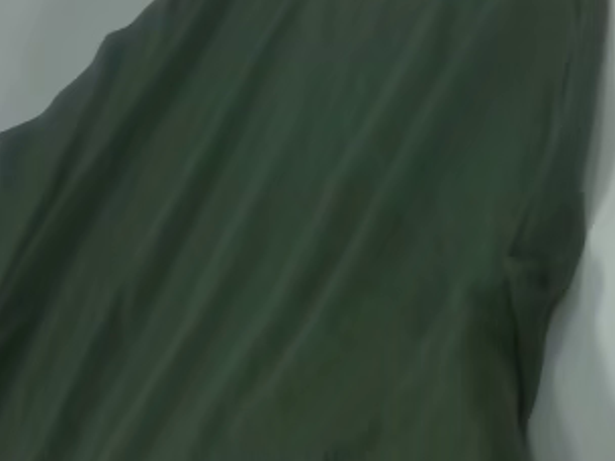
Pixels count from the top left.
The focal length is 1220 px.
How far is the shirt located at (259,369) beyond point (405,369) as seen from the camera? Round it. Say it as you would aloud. seven centimetres
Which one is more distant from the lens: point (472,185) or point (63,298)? point (63,298)
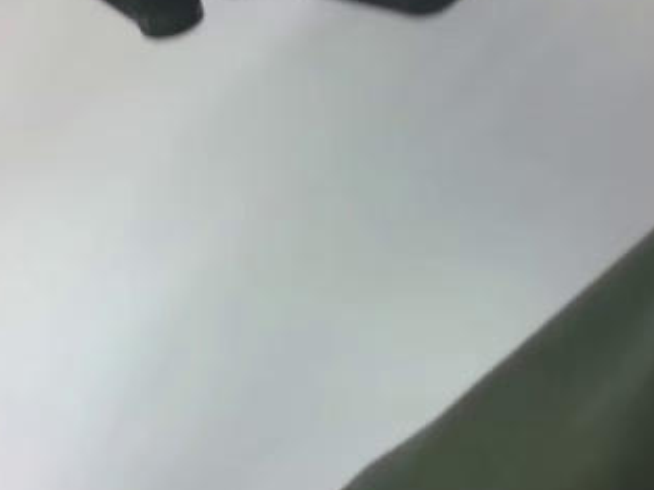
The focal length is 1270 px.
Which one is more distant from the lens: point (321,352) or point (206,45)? point (206,45)
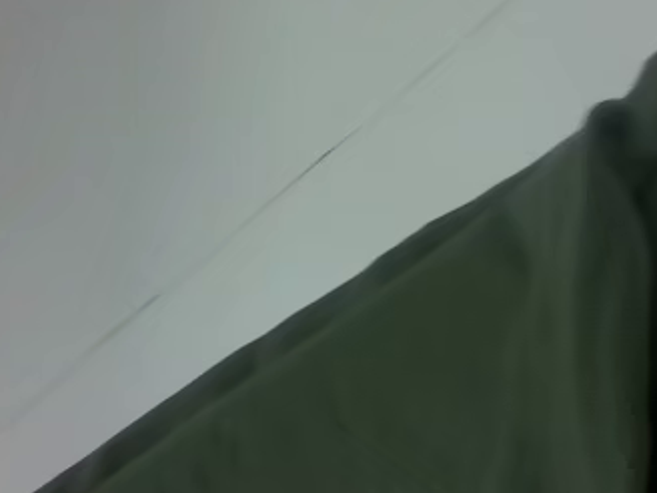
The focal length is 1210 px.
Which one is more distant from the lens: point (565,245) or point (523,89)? point (523,89)
